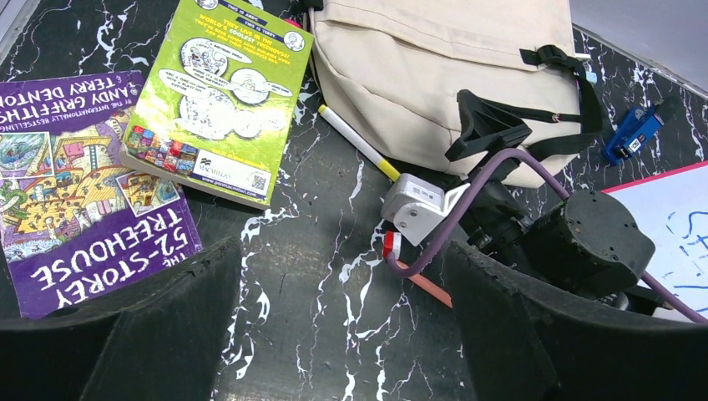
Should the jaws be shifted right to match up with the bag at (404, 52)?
yes
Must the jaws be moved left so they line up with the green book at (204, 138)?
yes
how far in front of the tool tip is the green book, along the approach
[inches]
6.6 inches
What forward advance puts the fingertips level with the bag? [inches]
13.3 inches
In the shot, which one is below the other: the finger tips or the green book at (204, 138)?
the finger tips
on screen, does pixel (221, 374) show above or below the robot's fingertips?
below
